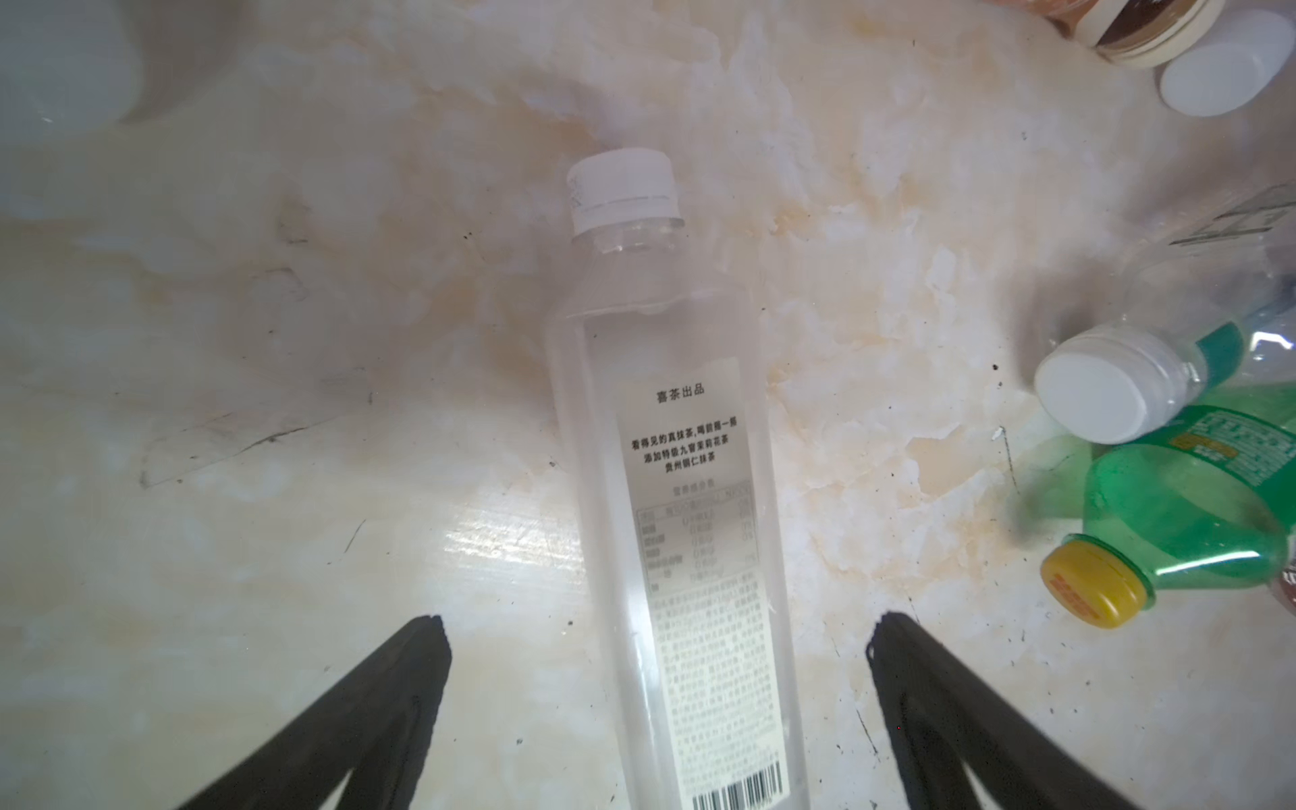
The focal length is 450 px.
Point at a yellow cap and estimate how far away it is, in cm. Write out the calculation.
Pixel: (1087, 575)
Opposite edges: (1070, 610), (1117, 557)
Span in the image = sqrt((1117 - 1070)**2 + (610 - 557)**2) = 71 px
Real span ~ 2.8 cm
Depth = focal length * real span / span in the image = 450 * 2.8 / 71 = 17.7 cm
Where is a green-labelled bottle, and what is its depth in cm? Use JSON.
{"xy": [1190, 496], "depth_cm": 18.5}
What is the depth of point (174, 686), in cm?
14.6
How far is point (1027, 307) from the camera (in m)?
0.203
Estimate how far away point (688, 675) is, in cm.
12.3
